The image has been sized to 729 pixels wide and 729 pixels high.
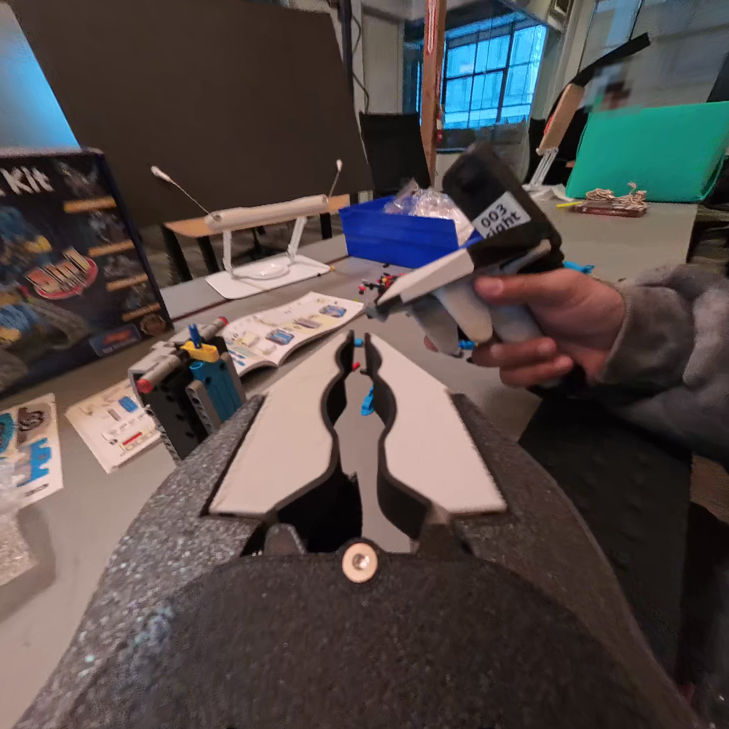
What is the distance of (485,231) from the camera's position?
273mm

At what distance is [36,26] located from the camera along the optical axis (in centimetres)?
35.4

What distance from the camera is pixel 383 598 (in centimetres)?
4.7

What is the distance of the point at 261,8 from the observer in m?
0.48

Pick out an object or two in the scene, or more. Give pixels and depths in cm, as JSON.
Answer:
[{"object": "blue bin", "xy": [398, 237], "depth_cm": 60.7}, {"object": "white lamp", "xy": [269, 245], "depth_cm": 277.2}, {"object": "open instruction booklet", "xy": [291, 327], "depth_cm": 42.3}, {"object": "printed box", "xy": [67, 256], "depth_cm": 34.0}, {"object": "grey table", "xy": [448, 373], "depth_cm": 34.1}]

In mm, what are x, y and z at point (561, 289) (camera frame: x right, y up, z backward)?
(130, 50, -201)

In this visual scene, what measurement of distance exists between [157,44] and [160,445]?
1.741ft

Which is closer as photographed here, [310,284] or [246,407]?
[246,407]

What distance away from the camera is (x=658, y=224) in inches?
32.04

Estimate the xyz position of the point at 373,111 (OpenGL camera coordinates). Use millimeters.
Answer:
(132, 3920, -4738)

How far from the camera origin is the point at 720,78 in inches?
154.41

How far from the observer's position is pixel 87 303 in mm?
370

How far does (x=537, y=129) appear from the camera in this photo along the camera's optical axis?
2.83 metres

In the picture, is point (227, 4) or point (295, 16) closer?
point (227, 4)

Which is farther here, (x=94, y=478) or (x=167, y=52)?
(x=167, y=52)

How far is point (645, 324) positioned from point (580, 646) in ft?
0.76

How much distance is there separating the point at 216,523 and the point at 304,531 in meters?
0.02

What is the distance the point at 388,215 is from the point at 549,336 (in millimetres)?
459
